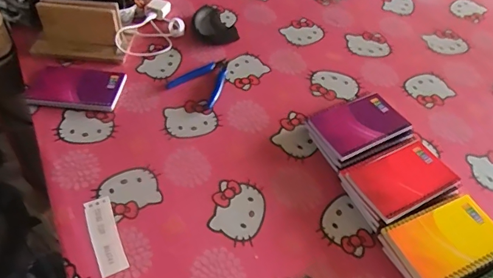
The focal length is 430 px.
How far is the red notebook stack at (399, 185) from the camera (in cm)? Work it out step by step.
Opposite edges: (355, 205), (439, 158)
Physical span across the line of sight ≈ 13.0 cm
Apparent span = √((439 − 355)² + (205 − 158)²) = 96 px
Distance from the camera = focal length × physical span / apparent span = 430 × 13.0 / 96 = 58.2 cm
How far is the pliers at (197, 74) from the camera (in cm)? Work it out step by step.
Opposite edges: (227, 64), (205, 107)
Physical span across the line of sight ≈ 8.0 cm
Apparent span = √((227 − 205)² + (107 − 64)²) = 48 px
Distance from the camera = focal length × physical span / apparent span = 430 × 8.0 / 48 = 71.7 cm
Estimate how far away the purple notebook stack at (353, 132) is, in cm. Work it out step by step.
Opposite edges: (317, 147), (397, 111)
Physical span across the line of sight ≈ 13.0 cm
Apparent span = √((397 − 317)² + (147 − 111)²) = 88 px
Distance from the camera = focal length × physical span / apparent span = 430 × 13.0 / 88 = 63.5 cm
